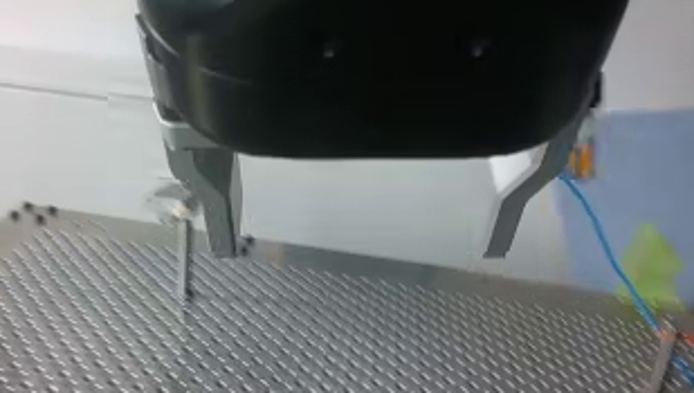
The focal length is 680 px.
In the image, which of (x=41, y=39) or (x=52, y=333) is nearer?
(x=52, y=333)

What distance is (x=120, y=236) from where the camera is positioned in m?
0.758

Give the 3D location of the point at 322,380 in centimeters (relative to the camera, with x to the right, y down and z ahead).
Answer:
(-2.0, 15.1, 55.3)

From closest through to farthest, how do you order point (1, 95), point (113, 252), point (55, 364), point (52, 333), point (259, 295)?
1. point (55, 364)
2. point (52, 333)
3. point (259, 295)
4. point (113, 252)
5. point (1, 95)

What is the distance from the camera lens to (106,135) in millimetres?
1264

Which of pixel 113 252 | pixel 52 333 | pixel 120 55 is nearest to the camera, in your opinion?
pixel 52 333

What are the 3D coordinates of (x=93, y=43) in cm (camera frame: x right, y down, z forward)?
(-53.0, -31.9, 141.2)

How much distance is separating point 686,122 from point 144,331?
95.1cm

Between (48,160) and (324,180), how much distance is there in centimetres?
53.9

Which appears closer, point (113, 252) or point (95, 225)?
point (113, 252)

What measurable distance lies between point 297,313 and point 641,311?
0.372 m

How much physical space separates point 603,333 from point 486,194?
56.6 cm

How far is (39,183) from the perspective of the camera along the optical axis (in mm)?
1311

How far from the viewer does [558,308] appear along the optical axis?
726 millimetres

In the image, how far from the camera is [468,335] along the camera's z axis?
0.652 metres

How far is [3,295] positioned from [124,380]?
0.178m

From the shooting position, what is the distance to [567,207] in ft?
3.520

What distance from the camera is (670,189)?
1066 millimetres

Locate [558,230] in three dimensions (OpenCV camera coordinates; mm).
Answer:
(327, 53, 1084)

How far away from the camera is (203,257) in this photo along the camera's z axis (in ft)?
2.410

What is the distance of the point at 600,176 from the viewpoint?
43.95 inches

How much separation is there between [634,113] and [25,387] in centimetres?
104.7

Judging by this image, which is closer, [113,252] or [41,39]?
[113,252]
